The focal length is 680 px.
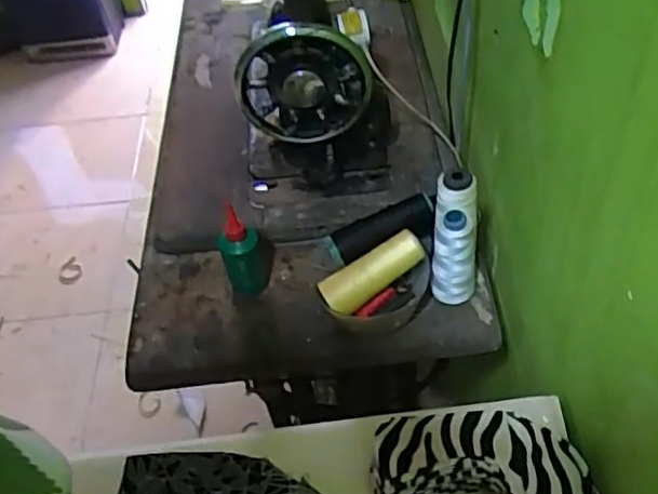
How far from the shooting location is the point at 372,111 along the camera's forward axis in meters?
0.785

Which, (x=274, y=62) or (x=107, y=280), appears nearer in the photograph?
(x=274, y=62)

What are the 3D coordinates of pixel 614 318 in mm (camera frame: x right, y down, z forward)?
(209, 52, 486)

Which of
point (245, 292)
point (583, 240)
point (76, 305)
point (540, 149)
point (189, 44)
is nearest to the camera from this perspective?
point (583, 240)

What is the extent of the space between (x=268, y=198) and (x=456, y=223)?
0.263 meters

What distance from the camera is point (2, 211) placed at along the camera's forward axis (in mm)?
1961

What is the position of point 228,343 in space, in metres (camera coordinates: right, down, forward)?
(-0.101, 0.098, 0.703)

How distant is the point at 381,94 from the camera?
778 millimetres

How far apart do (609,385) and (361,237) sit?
29.1cm

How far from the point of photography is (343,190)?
32.40 inches

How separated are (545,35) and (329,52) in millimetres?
218

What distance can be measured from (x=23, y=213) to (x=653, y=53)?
6.165 feet

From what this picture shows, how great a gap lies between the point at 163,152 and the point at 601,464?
0.647m

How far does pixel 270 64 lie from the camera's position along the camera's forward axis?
0.698 meters

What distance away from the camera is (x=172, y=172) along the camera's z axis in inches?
35.32

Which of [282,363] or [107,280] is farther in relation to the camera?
[107,280]

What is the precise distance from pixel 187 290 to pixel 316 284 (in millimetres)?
165

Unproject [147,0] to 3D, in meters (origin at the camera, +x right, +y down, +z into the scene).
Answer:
(-0.633, -0.864, 2.483)

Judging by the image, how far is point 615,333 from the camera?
48.8cm

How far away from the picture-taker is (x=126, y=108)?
7.380 ft

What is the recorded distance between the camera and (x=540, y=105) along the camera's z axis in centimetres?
64.2

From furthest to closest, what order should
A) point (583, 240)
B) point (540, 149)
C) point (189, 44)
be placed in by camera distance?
point (189, 44) → point (540, 149) → point (583, 240)
